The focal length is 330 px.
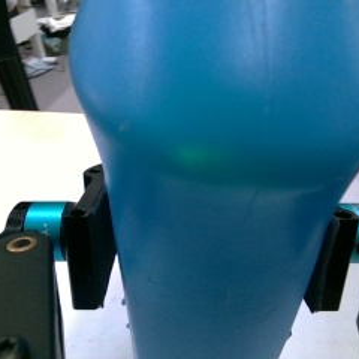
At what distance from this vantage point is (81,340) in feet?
0.790

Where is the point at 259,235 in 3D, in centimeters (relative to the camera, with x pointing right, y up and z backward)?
(1.4, -1.0, -5.9)

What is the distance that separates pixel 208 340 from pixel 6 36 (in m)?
0.212

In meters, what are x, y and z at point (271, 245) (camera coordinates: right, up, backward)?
(0.017, -0.013, -0.062)

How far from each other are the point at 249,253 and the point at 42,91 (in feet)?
8.344

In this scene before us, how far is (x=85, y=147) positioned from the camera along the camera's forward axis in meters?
0.433

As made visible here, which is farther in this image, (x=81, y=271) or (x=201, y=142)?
(x=81, y=271)

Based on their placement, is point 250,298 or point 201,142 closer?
point 201,142

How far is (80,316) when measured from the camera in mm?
255

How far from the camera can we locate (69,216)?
0.078m

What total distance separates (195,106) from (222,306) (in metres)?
0.048

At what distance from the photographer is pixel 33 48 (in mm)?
2733

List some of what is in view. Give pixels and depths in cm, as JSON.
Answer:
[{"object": "cyan anodised sleeve", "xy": [39, 219], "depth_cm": 8.2}]

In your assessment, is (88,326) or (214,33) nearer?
(214,33)

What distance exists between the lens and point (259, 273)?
6.7 cm

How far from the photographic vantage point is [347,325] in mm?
250

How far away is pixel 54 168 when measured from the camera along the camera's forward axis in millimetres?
397

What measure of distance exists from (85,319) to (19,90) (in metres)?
1.156
